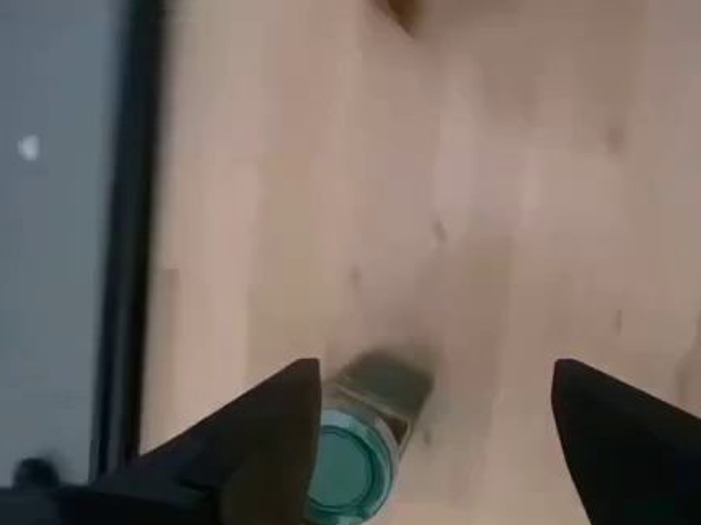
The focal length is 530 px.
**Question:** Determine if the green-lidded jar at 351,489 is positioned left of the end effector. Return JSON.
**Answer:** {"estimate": true}

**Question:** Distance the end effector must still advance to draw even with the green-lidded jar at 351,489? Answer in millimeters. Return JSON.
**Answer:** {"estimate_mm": 55}

